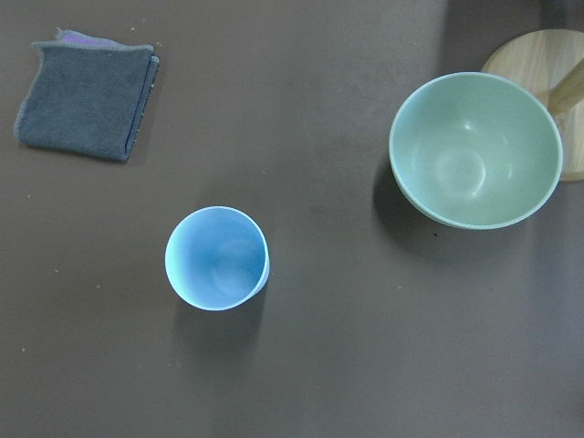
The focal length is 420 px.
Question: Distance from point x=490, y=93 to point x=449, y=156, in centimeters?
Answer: roughly 6.3 cm

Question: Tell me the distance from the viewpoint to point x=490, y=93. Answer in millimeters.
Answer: roughly 359 mm

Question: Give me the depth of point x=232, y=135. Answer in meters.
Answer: roughly 0.421 m

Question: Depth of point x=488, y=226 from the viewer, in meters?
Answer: roughly 0.322 m

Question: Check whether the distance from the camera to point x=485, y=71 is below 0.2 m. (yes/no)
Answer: no

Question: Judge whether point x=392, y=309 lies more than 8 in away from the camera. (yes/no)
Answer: yes

